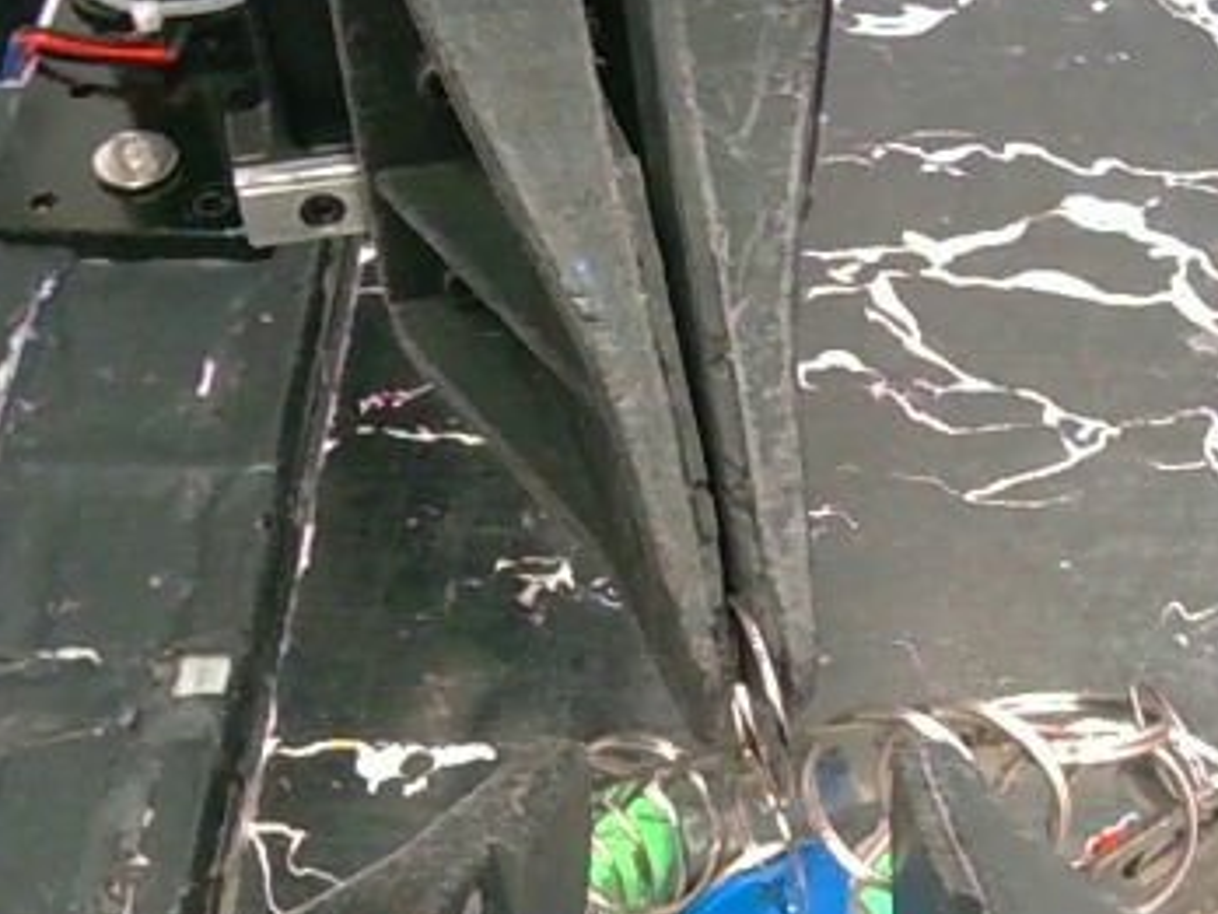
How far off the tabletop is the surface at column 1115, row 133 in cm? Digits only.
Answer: 0.0
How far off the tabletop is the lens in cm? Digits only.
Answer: 27.3
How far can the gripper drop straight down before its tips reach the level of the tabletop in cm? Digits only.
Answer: 13.7
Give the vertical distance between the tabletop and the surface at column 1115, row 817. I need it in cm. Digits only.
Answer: 0.0
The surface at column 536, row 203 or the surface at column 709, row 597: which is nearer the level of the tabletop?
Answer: surface at column 709, row 597
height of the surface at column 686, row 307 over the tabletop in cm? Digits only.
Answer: 15.5
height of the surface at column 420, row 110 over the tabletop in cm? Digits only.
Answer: 15.0
